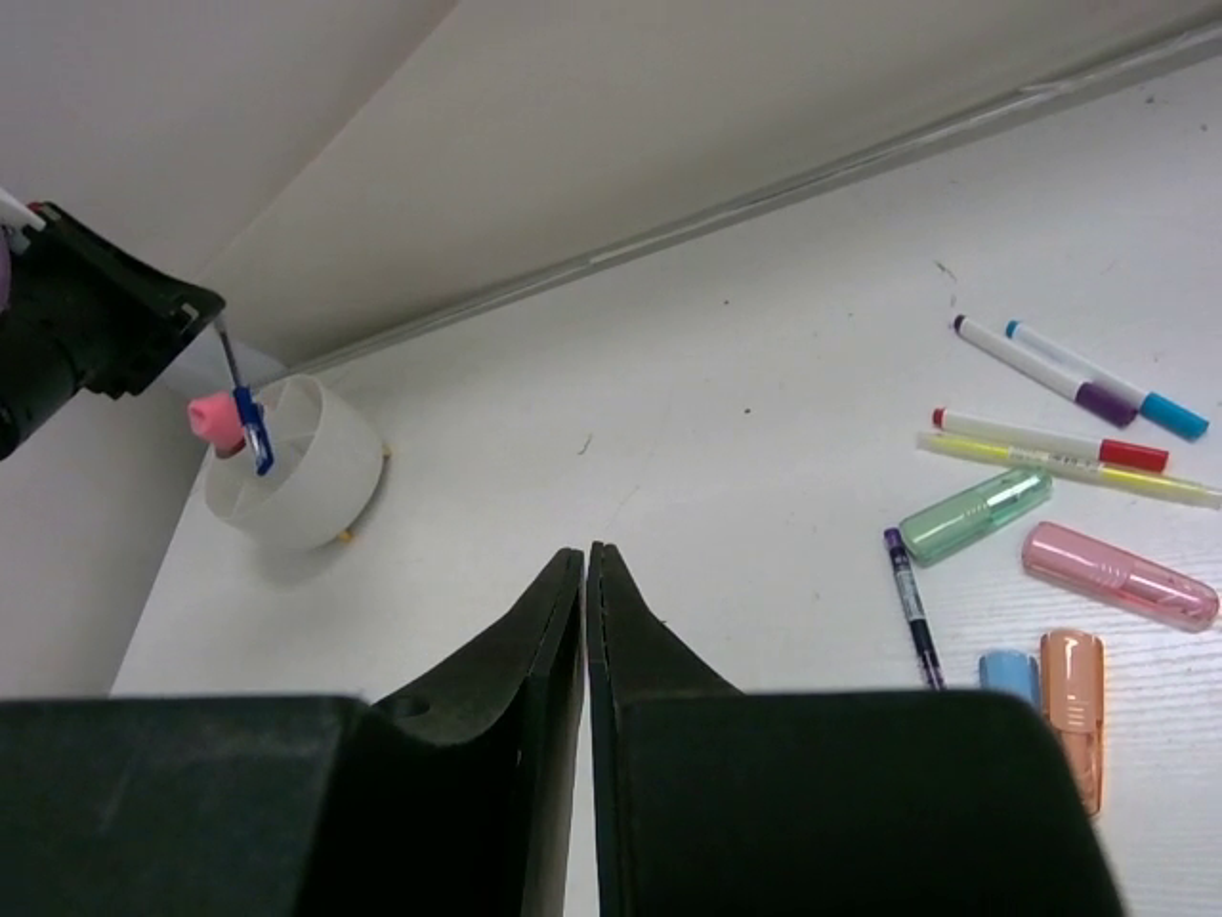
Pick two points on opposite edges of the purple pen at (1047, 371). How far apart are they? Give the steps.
True span: about 12.0 cm
Edge pixels: (955, 319), (1131, 419)
Span in the image = sqrt((1131 - 955)^2 + (419 - 319)^2) = 202 px
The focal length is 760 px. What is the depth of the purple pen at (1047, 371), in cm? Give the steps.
Depth = focal length * true span / span in the image = 760 * 12.0 / 202 = 45.1 cm
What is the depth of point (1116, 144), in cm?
50.9
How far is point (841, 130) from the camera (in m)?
0.625
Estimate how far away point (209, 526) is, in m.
0.826
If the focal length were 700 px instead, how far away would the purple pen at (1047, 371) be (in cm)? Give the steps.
Depth = focal length * true span / span in the image = 700 * 12.0 / 202 = 41.6 cm
